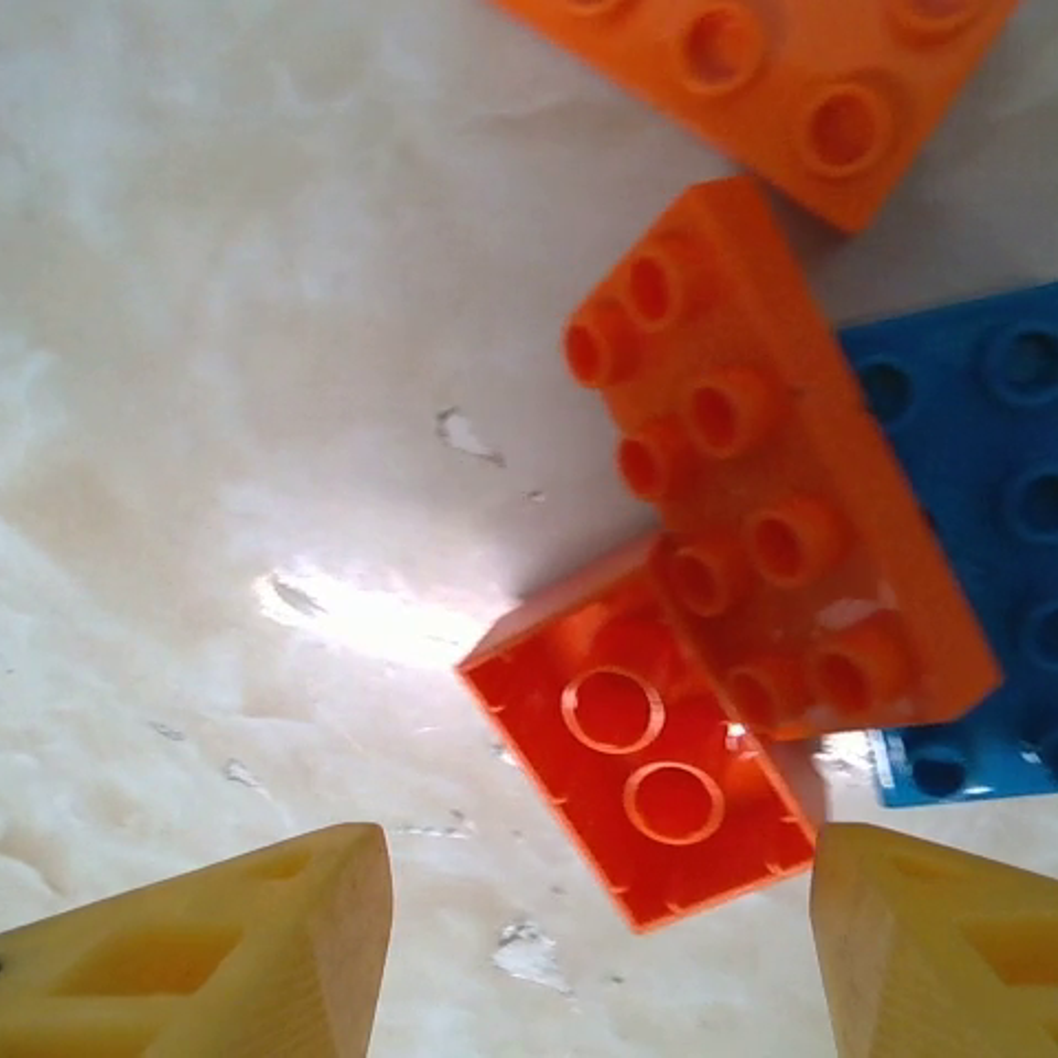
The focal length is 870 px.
Give me the depth of the small blue brick @ 979,386. [centimetres] Round it. Number only. Answer: 10
Can u tell how long the orange brick @ 803,571 is
[centimetres] Round it. Number only. Answer: 6
